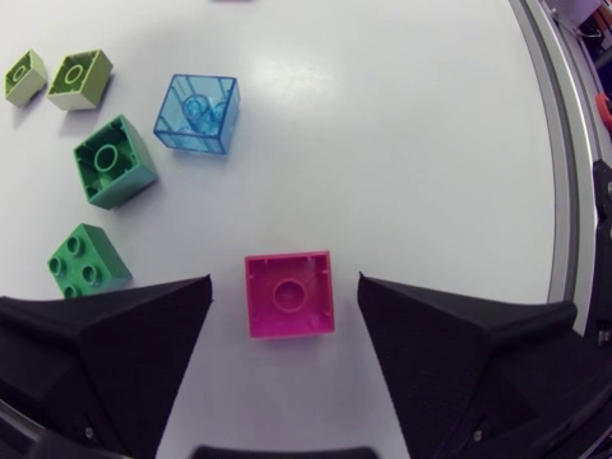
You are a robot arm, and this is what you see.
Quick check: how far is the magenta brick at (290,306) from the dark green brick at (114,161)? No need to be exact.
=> 10 cm
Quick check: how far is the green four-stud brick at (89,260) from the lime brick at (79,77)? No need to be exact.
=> 10 cm
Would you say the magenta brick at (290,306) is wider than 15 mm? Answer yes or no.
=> yes
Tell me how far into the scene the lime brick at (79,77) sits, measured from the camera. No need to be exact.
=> 12 cm
